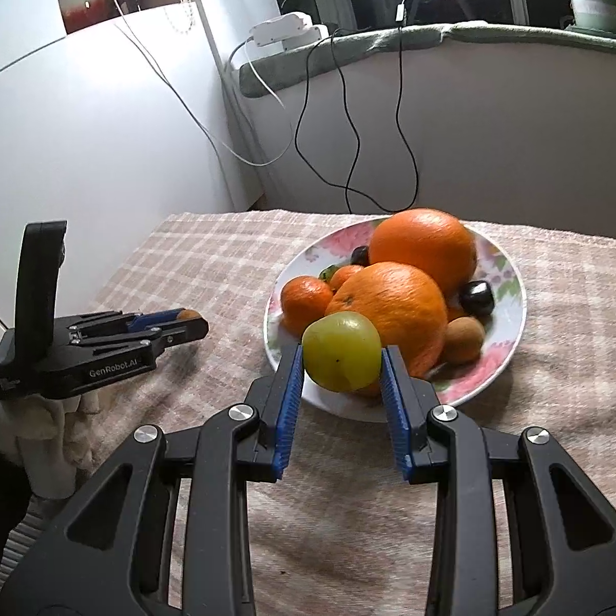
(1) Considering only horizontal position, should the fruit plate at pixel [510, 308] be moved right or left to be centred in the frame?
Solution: Left.
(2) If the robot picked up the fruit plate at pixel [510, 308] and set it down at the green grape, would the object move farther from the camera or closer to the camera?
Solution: Closer.
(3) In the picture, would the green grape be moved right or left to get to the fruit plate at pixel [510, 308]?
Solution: Right.
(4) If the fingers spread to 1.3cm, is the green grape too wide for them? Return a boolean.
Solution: True
